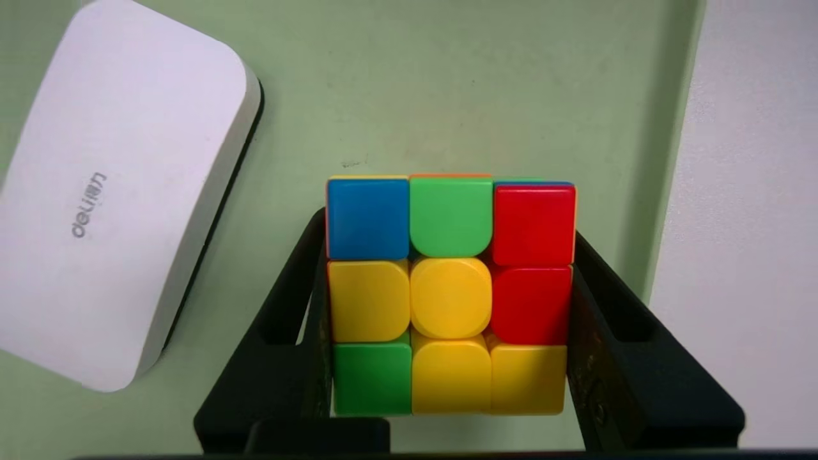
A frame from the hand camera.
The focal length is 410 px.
How wide do my fingers need to spread to hold the cube at <450, 293> in cm?
Answer:
2.0 cm
i need the depth for the white case at <115, 217>
In cm, please.
Answer:
13.1 cm
